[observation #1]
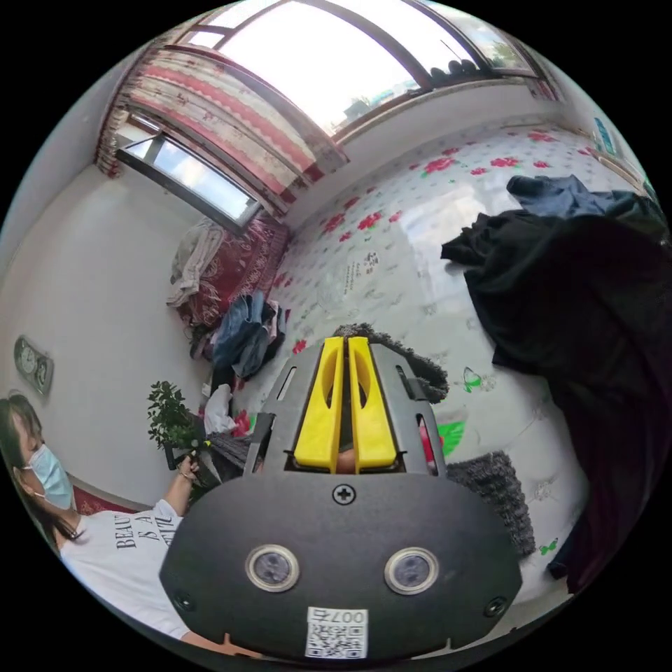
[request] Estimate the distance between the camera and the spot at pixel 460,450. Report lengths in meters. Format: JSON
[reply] {"result_m": 0.346}
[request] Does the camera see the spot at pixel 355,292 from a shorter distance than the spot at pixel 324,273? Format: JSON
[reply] {"result": true}
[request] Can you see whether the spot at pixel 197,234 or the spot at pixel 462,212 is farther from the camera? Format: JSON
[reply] {"result": "spot at pixel 197,234"}
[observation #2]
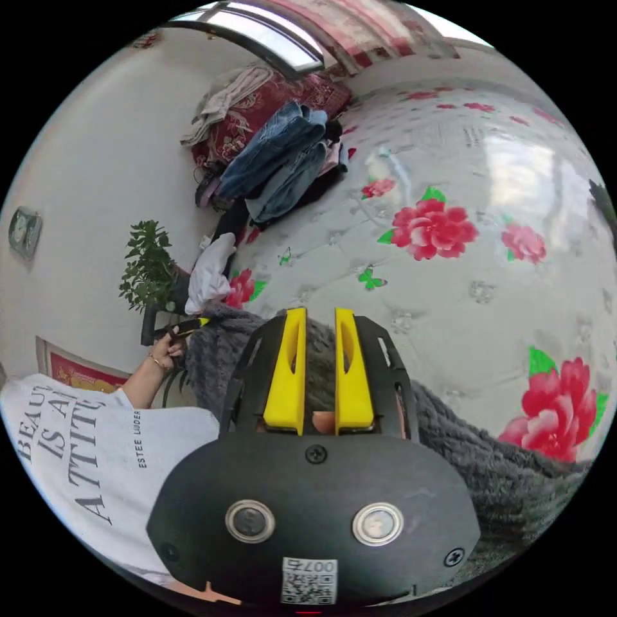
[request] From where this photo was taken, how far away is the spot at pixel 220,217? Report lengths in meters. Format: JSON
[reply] {"result_m": 1.146}
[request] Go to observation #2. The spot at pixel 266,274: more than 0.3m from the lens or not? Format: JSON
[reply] {"result": true}
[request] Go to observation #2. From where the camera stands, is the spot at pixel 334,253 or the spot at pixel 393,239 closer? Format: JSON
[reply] {"result": "spot at pixel 393,239"}
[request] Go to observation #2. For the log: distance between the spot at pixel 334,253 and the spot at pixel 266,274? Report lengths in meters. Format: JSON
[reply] {"result_m": 0.243}
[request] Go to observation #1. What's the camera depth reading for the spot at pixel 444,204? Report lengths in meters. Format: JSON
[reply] {"result_m": 0.686}
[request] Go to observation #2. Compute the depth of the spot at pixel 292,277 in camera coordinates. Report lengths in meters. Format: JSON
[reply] {"result_m": 0.455}
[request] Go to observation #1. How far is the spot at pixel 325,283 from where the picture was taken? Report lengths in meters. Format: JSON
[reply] {"result_m": 1.025}
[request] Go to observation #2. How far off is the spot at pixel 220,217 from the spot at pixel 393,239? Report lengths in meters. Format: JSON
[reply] {"result_m": 1.322}
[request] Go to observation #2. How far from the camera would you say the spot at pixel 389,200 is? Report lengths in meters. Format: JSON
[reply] {"result_m": 0.340}
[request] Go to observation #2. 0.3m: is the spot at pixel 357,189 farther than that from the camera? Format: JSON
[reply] {"result": true}
